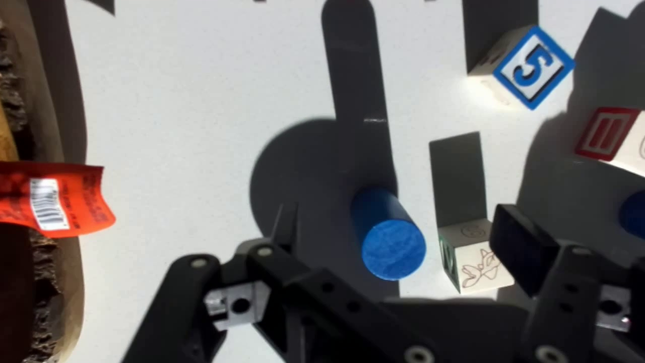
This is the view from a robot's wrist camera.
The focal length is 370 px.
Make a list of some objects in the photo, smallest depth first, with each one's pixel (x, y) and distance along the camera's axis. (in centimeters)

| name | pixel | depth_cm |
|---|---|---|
| orange wrapper | [55, 200] | 15.0 |
| blue cylinder | [393, 247] | 16.4 |
| blue round object | [392, 249] | 16.4 |
| wooden alphabet block | [526, 64] | 17.6 |
| wooden alphabet block | [615, 136] | 19.3 |
| wooden alphabet block | [468, 260] | 19.9 |

